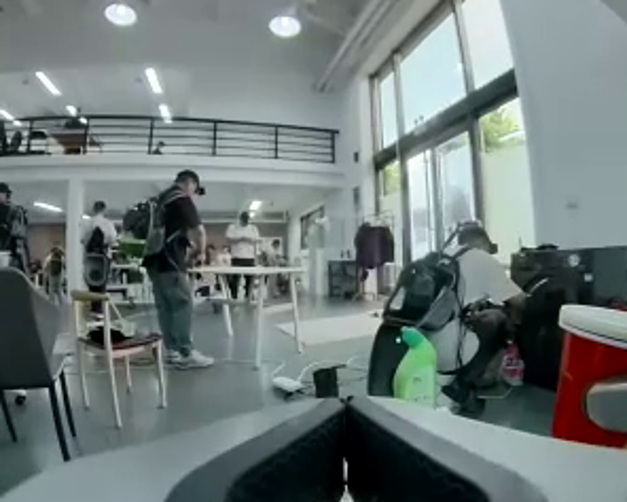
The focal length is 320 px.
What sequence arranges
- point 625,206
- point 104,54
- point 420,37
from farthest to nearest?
point 104,54 → point 420,37 → point 625,206

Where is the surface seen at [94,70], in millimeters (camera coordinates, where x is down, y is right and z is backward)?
(-3457, -4403, -5195)

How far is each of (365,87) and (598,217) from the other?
4.68 metres

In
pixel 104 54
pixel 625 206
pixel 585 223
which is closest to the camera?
pixel 625 206

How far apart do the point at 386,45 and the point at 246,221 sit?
3.66m

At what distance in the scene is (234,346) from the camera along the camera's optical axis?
117.64 inches

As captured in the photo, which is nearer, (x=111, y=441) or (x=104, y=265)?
(x=111, y=441)

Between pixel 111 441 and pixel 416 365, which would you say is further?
pixel 111 441

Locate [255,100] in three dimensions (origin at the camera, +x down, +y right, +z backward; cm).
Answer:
(-297.2, -119.8, -596.3)

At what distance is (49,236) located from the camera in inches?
202.06

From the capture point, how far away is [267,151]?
235.53 inches

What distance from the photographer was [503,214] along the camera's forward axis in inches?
117.22

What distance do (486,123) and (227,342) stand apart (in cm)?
361.6

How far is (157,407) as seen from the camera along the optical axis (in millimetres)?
1663

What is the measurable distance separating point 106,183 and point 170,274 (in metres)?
4.08

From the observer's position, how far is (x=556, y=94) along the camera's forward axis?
200.3 cm

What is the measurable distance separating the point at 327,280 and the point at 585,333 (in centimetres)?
630.4

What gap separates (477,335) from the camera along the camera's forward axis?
1.44 meters

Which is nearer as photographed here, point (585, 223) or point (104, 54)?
point (585, 223)

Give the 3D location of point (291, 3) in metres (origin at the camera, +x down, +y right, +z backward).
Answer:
(-4.324, -0.477, -4.726)

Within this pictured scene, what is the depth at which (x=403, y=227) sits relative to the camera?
15.534ft

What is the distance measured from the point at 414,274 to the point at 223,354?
6.222ft

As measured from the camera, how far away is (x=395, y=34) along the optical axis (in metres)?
4.25
